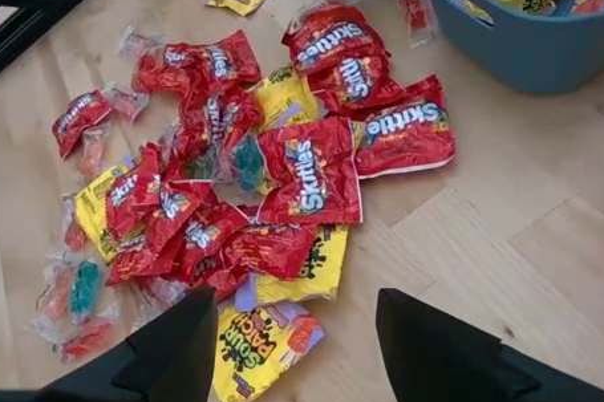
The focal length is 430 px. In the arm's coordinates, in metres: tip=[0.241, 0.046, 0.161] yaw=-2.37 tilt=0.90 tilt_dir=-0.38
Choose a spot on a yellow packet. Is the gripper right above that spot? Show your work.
Yellow packet: pixel (271, 335)
Spot straight below the gripper: (415, 373)
Gap right in the image ≈ -0.082 m
Gap up in the image ≈ 0.027 m
Image right, in the arm's axes = (cos(yaw), sin(yaw)) = (cos(-2.37), sin(-2.37)) = (-0.717, -0.697)
Image up, in the arm's axes = (-sin(yaw), cos(yaw)) = (0.697, -0.717)
Move = gap right · image right + gap up · image up = -0.082 · (-0.717, -0.697) + 0.027 · (0.697, -0.717) = (0.078, 0.038) m
Goal = tip + move = (0.241, 0.046) + (0.078, 0.038) = (0.319, 0.084) m
Distance to move = √(0.078² + 0.038²) = 0.087 m
Lined up (within 0.02 m)? 0.087 ≥ 0.02, so no
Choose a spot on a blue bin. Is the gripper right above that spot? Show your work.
Blue bin: pixel (542, 52)
Spot straight below the gripper: (415, 373)
Gap right in the image ≈ 0.100 m
Gap up in the image ≈ 0.161 m
Image right, in the arm's axes = (cos(yaw), sin(yaw)) = (cos(-2.37), sin(-2.37)) = (-0.717, -0.697)
Image up, in the arm's axes = (-sin(yaw), cos(yaw)) = (0.697, -0.717)
Move = gap right · image right + gap up · image up = 0.100 · (-0.717, -0.697) + 0.161 · (0.697, -0.717) = (0.041, -0.185) m
Goal = tip + move = (0.241, 0.046) + (0.041, -0.185) = (0.282, -0.139) m
Distance to move = √(0.041² + (-0.185)²) = 0.189 m
Lined up (within 0.02 m)? 0.189 ≥ 0.02, so no
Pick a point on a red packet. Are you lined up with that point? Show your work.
Red packet: pixel (409, 139)
Spot straight below the gripper: (415, 373)
Gap right in the image ≈ 0.019 m
Gap up in the image ≈ 0.152 m
Image right, in the arm's axes = (cos(yaw), sin(yaw)) = (cos(-2.37), sin(-2.37)) = (-0.717, -0.697)
Image up, in the arm's axes = (-sin(yaw), cos(yaw)) = (0.697, -0.717)
Move = gap right · image right + gap up · image up = 0.019 · (-0.717, -0.697) + 0.152 · (0.697, -0.717) = (0.092, -0.122) m
Goal = tip + move = (0.241, 0.046) + (0.092, -0.122) = (0.333, -0.076) m
Distance to move = √(0.092² + (-0.122)²) = 0.153 m
Lined up (within 0.02 m)? 0.153 ≥ 0.02, so no
